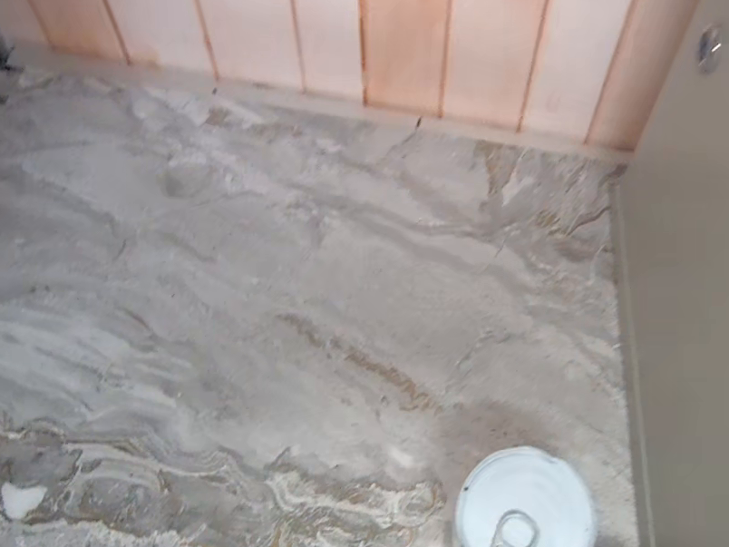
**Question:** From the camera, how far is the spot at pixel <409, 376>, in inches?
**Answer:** 16.3 inches

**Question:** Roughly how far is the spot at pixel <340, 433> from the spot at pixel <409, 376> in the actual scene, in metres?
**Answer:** 0.056 metres

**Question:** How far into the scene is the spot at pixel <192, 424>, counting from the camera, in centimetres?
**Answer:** 40.4 centimetres

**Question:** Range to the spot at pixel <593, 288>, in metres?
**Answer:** 0.445 metres

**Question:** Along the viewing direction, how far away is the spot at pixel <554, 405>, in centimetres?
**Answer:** 39.6 centimetres

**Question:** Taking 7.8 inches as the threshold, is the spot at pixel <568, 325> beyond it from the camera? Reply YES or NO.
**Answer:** YES

